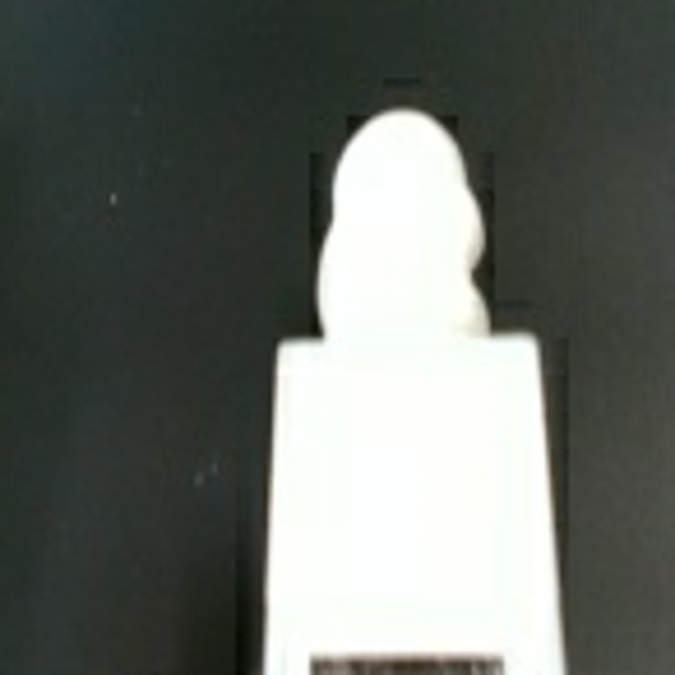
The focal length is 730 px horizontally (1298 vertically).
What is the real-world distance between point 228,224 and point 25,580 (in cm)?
4.6

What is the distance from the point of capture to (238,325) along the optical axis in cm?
12.2

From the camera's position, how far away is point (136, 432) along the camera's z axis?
116mm

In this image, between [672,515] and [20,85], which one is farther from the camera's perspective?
[20,85]

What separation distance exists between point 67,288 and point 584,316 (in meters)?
0.087

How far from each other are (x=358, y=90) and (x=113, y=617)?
0.068 m

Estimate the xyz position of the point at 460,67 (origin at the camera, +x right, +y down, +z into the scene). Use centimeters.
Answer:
(2.3, -2.9, 13.7)

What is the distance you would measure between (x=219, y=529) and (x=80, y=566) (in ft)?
0.068

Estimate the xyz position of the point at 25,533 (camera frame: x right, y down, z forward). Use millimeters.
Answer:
(-47, 17, 112)

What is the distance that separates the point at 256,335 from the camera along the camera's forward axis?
12.1 centimetres

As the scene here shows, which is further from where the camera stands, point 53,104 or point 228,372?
point 53,104

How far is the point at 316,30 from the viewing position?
142mm

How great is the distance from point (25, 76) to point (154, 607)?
0.232 ft

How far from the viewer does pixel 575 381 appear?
114 mm

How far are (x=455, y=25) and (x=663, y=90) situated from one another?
0.038 meters

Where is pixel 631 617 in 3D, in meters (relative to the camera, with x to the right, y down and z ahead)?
(0.041, 0.022, 0.102)

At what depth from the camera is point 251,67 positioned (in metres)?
0.140

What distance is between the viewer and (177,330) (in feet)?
0.400

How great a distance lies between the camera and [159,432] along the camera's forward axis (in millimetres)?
116

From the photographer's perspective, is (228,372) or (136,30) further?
(136,30)

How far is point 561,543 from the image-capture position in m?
0.106
